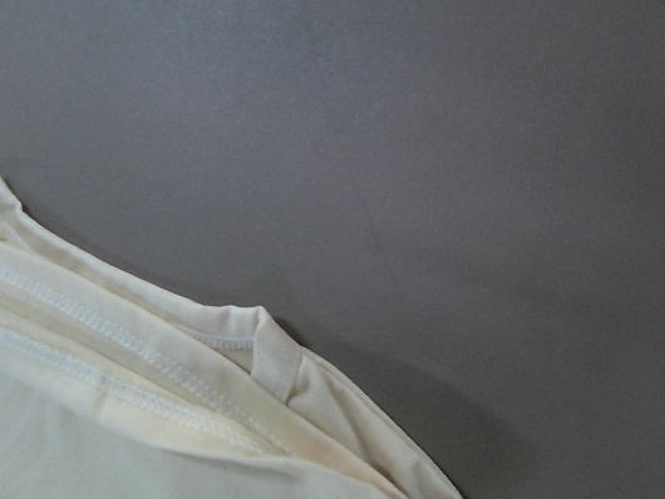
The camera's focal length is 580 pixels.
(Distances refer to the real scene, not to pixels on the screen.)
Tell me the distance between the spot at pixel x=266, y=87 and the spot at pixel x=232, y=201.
My estimate is 45mm.
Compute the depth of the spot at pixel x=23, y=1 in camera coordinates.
The camera is 256mm from the spot at pixel x=23, y=1.
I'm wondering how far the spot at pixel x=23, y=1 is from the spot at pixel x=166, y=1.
Just about 72mm.
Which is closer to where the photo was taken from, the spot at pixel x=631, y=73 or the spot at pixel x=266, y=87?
The spot at pixel x=631, y=73 is nearer the lens.
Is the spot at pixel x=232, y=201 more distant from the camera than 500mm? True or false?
False.
